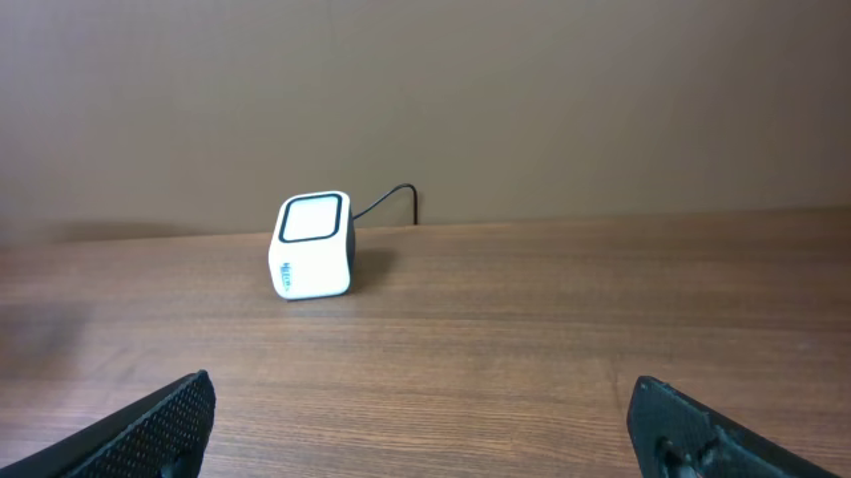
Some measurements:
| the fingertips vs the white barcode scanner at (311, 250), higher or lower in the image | lower |
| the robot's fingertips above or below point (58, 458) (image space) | above |
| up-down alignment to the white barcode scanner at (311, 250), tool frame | down: 6 in |
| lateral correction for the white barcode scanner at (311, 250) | left |
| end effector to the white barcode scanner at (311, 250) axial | 14 in |
